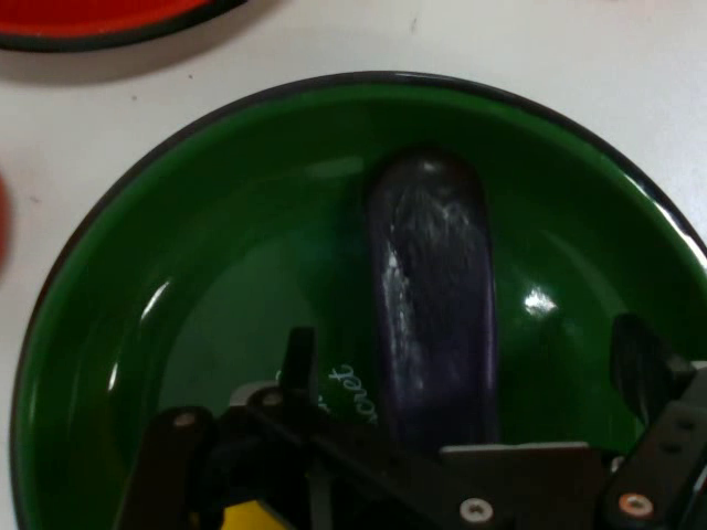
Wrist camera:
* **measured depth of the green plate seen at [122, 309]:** 0.222m.
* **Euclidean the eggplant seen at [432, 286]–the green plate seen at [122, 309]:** 0.103m.
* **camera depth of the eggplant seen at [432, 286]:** 0.198m.
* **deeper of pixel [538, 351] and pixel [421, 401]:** Pixel [538, 351].
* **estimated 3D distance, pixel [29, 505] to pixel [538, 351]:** 0.168m.
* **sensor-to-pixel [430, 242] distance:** 0.199m.
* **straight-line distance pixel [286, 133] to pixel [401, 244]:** 0.050m.
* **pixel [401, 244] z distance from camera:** 0.200m.
